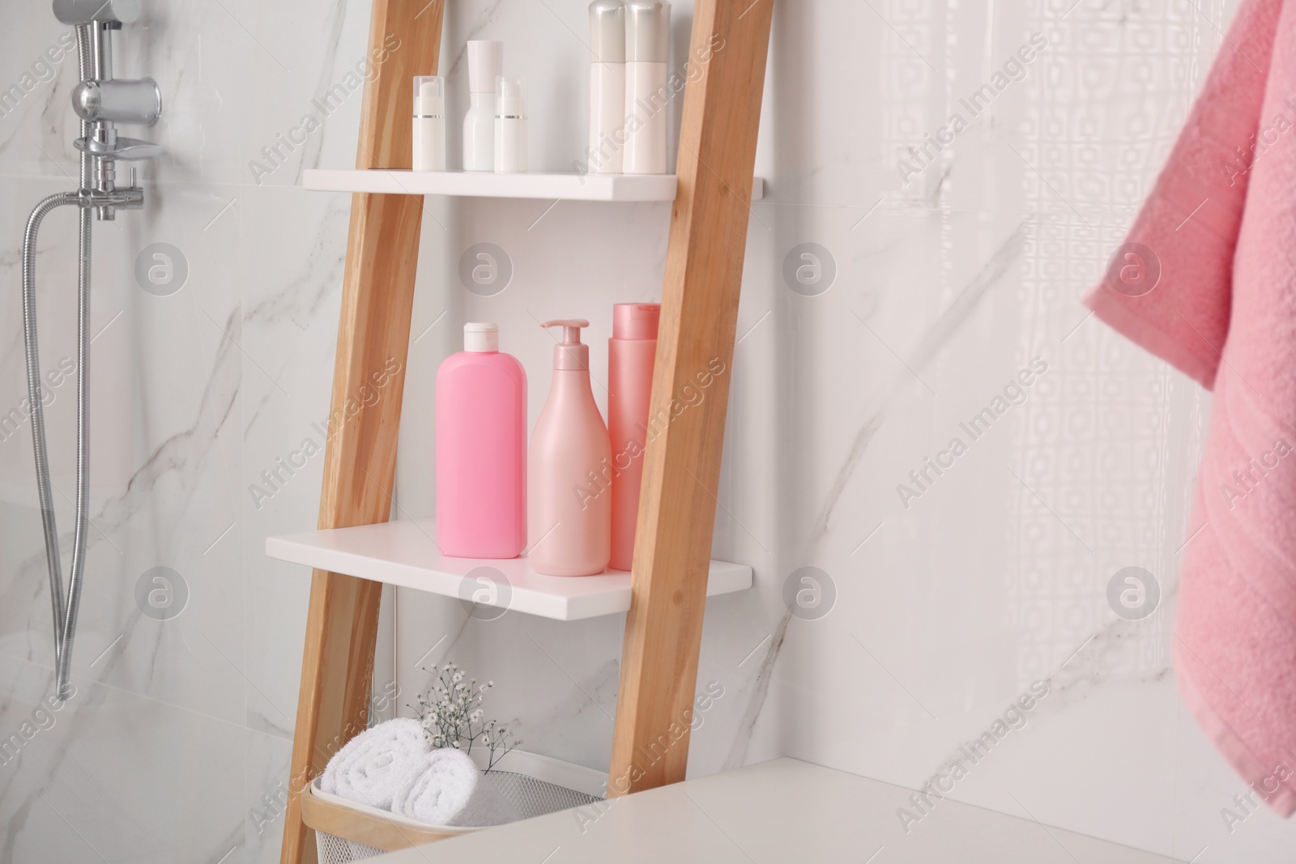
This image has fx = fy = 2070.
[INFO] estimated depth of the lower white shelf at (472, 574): 5ft
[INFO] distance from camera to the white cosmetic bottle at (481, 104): 5ft
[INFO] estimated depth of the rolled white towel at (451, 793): 5ft
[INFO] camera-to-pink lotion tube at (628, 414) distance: 5ft
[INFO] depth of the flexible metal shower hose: 6ft
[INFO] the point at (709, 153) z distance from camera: 5ft
